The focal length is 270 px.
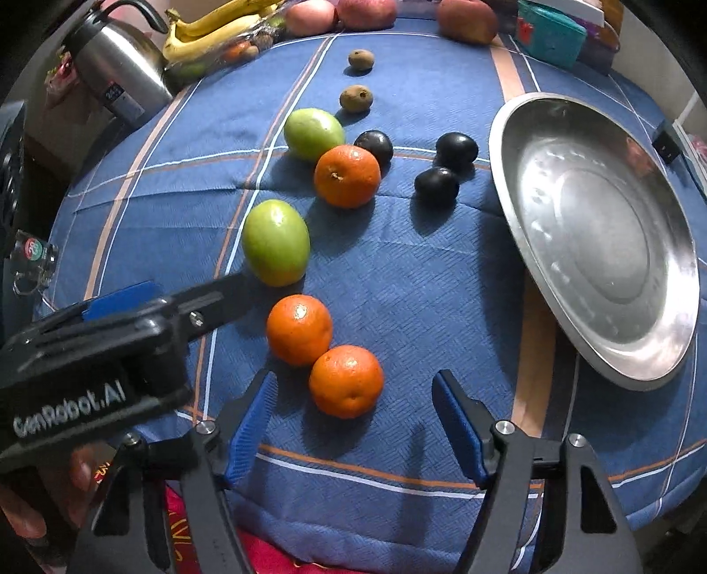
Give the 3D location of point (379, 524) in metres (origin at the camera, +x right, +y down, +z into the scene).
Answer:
(0.016, 0.134, 0.123)

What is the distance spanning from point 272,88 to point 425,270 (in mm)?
252

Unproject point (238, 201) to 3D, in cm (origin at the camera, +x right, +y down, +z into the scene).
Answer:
(-8.7, -7.9, 18.4)

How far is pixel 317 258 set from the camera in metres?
0.163

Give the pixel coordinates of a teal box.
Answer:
[550,32]

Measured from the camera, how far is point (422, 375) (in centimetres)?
14.0

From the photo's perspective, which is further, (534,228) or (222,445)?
(534,228)

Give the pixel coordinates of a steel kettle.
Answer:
(117, 67)

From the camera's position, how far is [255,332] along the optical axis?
0.161 m

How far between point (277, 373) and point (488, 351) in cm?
12.2

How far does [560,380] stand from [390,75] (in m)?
0.286

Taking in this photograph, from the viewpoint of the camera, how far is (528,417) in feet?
0.405

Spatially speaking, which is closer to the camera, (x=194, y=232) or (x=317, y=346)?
(x=317, y=346)

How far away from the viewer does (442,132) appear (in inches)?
6.53

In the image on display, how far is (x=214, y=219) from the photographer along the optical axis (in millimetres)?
185

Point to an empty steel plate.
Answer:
(595, 228)

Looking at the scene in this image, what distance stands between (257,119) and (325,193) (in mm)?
143

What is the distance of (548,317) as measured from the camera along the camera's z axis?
0.433 ft

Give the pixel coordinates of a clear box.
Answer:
(218, 57)

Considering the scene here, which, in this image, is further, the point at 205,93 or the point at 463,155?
the point at 205,93

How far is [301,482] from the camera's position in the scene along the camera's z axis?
0.447 ft
